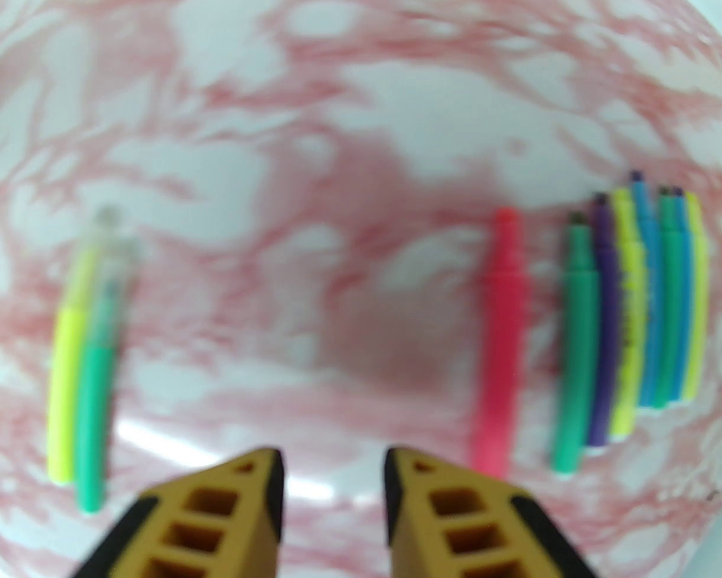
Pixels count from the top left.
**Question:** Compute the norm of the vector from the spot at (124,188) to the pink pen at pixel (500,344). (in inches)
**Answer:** 6.4 inches

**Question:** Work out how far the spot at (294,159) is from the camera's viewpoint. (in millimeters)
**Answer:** 144 millimeters

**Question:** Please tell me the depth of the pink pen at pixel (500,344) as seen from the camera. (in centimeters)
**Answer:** 14.1 centimeters

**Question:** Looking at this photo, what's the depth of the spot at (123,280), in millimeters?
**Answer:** 139 millimeters

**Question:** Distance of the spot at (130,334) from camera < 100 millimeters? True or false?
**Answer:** false

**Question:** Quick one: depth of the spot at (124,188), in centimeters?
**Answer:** 13.8 centimeters

